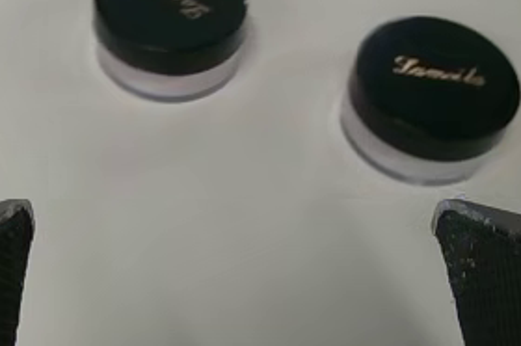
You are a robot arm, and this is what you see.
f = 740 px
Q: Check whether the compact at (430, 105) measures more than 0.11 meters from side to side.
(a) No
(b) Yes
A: a
